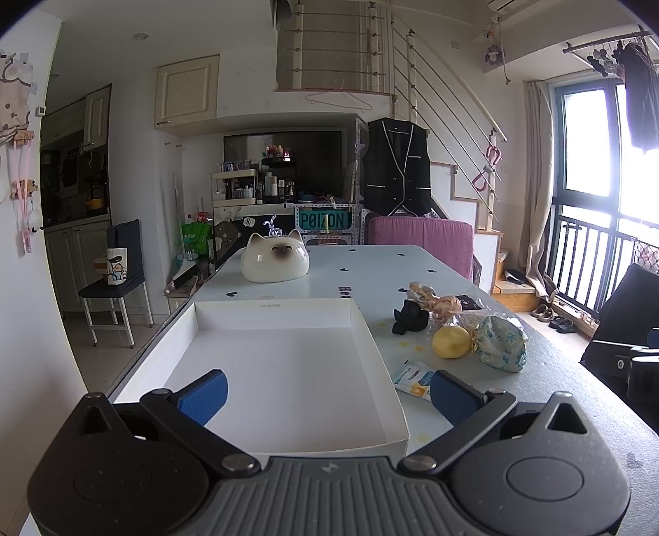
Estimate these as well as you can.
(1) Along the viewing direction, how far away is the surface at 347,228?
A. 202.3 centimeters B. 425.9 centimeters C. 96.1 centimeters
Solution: A. 202.3 centimeters
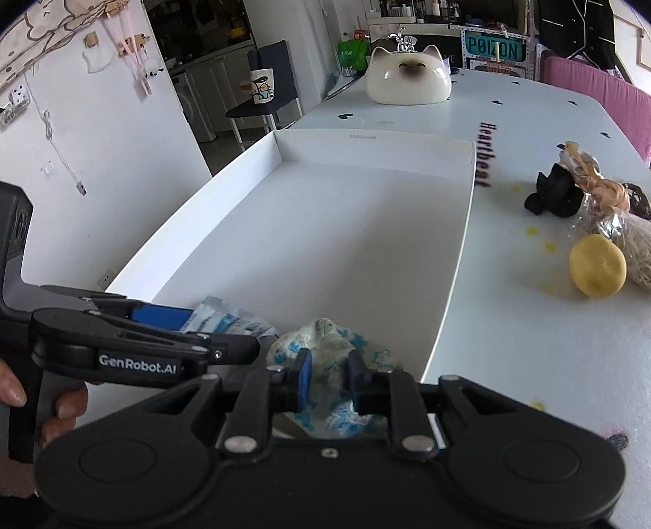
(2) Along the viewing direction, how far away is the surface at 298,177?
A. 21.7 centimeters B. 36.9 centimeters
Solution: B. 36.9 centimeters
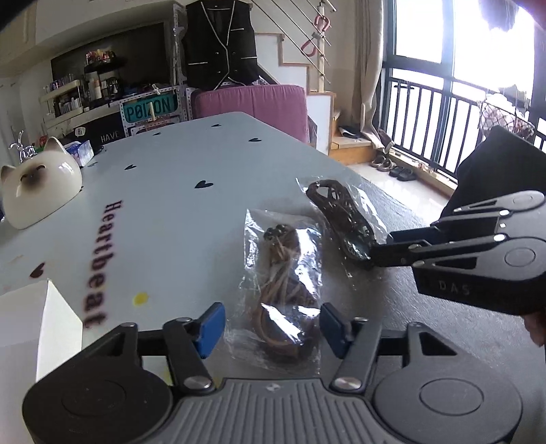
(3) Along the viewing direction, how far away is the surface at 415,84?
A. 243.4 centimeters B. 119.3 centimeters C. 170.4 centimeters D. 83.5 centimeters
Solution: C. 170.4 centimeters
